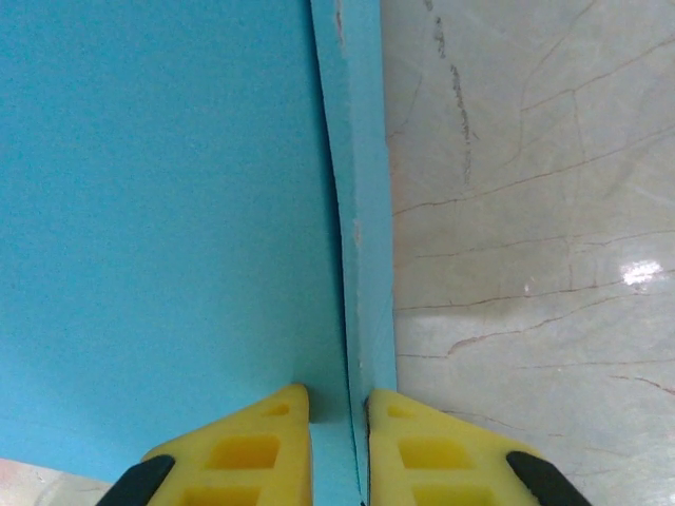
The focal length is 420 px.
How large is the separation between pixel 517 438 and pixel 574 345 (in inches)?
1.43

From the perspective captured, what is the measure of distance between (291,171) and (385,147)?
2.8 cm

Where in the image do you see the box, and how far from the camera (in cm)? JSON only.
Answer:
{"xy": [158, 211], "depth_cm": 8.2}

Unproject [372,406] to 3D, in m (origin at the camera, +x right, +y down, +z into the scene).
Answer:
(0.008, 0.030, 0.080)

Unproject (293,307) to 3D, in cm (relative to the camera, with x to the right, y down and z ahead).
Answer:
(-0.8, 1.1, 8.2)

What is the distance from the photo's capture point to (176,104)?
0.07 m

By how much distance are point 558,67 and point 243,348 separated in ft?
0.27

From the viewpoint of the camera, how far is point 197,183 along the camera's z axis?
0.248 ft

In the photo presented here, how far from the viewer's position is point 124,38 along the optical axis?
0.216 ft

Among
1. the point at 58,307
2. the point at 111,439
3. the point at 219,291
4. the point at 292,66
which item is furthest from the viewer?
the point at 111,439

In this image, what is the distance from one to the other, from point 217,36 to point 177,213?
34mm

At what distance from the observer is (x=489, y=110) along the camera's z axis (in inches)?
3.08

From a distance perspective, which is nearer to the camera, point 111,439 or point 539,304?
point 539,304

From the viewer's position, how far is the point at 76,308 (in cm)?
10.6

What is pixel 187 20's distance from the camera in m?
0.06

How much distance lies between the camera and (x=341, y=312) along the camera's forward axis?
3.11 inches

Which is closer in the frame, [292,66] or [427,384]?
[292,66]

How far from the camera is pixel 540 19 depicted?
0.227ft
